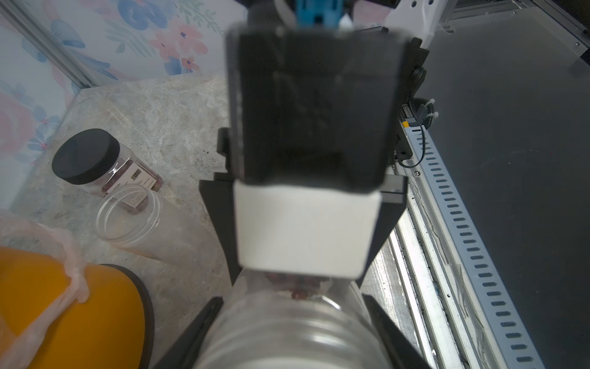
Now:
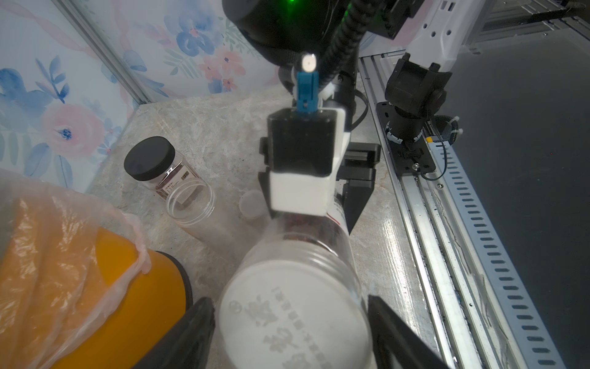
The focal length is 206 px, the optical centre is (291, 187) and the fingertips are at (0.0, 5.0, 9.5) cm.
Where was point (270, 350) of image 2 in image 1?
out of view
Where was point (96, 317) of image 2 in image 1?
out of view
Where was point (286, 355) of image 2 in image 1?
out of view
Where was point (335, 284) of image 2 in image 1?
out of view
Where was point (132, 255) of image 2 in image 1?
[61, 283]
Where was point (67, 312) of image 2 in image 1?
out of view
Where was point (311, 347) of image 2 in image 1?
out of view
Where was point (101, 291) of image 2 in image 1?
[5, 343]
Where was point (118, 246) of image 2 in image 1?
[41, 272]
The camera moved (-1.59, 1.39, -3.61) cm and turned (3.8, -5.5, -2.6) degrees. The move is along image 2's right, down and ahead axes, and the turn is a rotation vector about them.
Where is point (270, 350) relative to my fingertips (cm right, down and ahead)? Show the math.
In image 1: out of view, so can't triangulate
Depth ≈ 8.3 cm
Right of the camera ≈ -0.8 cm
Down from the camera ≈ 6.1 cm
From the fingertips = (right, down, depth) − fingertips = (-0.8, 6.1, 8.3) − (0.0, 5.0, 9.5) = (-0.8, 1.1, -1.2) cm
Between the fingers? yes
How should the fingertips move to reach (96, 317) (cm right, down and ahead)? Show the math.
In image 1: out of view, so can't triangulate
Depth ≈ 18.2 cm
Right of the camera ≈ -17.3 cm
Down from the camera ≈ 10.7 cm
From the fingertips = (right, down, depth) − fingertips = (-17.3, 10.7, 18.2) − (0.0, 5.0, 9.5) = (-17.3, 5.7, 8.7) cm
Between the fingers? no
